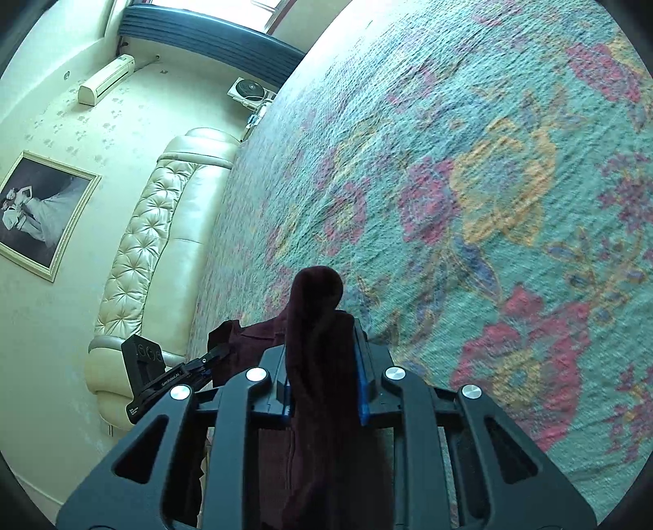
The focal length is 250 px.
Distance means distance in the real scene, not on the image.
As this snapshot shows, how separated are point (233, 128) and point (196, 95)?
0.695 meters

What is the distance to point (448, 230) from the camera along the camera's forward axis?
0.118 meters

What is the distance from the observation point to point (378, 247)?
160 mm

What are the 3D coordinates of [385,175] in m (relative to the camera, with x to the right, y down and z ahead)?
(0.042, -0.066, 0.171)

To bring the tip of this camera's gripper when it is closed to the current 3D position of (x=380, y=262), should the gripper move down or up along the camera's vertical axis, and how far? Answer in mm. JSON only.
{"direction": "up", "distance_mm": 39}

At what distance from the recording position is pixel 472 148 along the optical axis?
111 millimetres

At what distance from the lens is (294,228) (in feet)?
0.946

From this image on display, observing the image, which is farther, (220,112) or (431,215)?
(220,112)

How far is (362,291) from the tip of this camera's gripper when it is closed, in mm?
44

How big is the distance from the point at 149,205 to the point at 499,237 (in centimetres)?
171.3

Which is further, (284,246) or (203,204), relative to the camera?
(203,204)

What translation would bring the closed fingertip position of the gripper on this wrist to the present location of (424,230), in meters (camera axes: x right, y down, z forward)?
(0.053, -0.056, 0.002)

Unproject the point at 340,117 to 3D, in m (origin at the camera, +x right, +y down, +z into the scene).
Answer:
(0.016, -0.184, 0.273)

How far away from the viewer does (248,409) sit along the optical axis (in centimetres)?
6.0

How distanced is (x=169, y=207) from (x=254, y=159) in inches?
33.15

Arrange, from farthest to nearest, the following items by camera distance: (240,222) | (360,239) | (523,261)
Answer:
(240,222)
(360,239)
(523,261)

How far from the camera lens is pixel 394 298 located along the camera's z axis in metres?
0.138

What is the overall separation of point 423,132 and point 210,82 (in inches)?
122.17

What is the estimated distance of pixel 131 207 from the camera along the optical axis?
1.402 m

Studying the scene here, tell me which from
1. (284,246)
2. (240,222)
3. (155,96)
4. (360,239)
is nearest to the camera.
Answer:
(360,239)

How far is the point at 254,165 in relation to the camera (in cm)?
75.9

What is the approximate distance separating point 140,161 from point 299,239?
2136 mm

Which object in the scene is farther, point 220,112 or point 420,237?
point 220,112

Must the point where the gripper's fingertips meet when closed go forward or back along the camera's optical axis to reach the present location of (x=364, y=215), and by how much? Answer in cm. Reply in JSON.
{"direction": "forward", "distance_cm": 5.1}

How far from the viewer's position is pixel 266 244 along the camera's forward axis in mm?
363

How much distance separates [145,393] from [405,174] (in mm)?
334

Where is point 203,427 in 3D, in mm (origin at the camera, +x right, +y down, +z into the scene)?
(-40, 52, 61)
